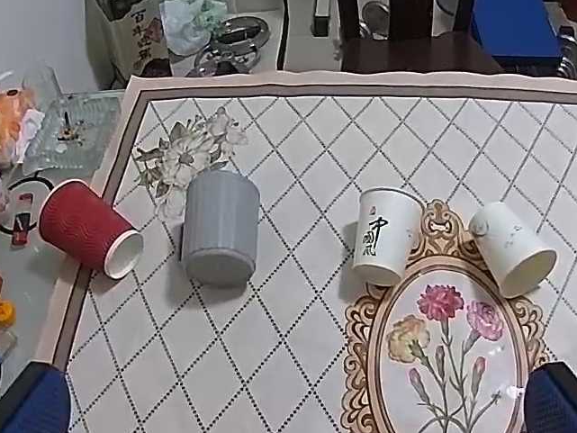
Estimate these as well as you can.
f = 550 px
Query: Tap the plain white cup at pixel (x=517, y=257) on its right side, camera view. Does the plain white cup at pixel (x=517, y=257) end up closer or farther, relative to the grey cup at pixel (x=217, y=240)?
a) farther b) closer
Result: b
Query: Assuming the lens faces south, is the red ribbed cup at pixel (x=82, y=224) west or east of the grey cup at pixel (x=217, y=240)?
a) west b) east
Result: b
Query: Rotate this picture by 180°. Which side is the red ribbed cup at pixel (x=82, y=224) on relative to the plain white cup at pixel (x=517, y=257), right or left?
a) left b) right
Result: b
